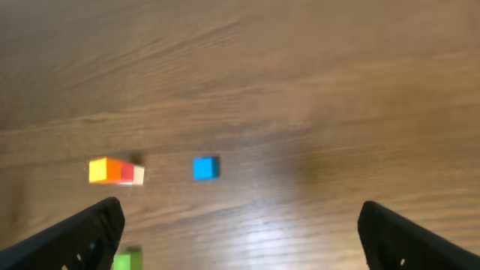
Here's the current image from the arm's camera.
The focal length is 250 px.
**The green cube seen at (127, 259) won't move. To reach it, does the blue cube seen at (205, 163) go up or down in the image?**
down

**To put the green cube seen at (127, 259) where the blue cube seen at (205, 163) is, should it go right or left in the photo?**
right

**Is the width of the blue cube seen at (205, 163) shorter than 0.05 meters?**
yep

